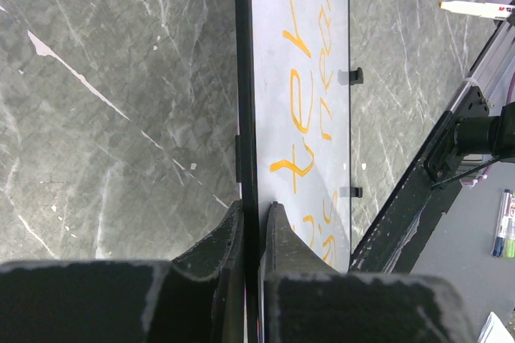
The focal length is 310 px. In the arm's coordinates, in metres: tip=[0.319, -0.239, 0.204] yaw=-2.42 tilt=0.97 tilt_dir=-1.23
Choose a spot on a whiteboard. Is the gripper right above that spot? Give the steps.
Whiteboard: pixel (300, 28)
Where the gripper would land: (179, 186)
Error right in the picture ~ 0.028 m
Error up in the picture ~ 0.098 m
Picture right, in the arm's axes = (cos(yaw), sin(yaw)) = (cos(-2.42), sin(-2.42)) = (-0.751, -0.661)
Picture up, in the arm's axes = (-sin(yaw), cos(yaw)) = (0.661, -0.751)
Move = error right * picture right + error up * picture up = 0.028 * (-0.751, -0.661) + 0.098 * (0.661, -0.751) = (0.044, -0.092) m
Goal = tip + move = (0.319, -0.239) + (0.044, -0.092) = (0.363, -0.331) m
Distance to move = sqrt(0.044**2 + (-0.092)**2) = 0.102 m
Lined up (within 0.02 m)? 0.102 >= 0.02, so no
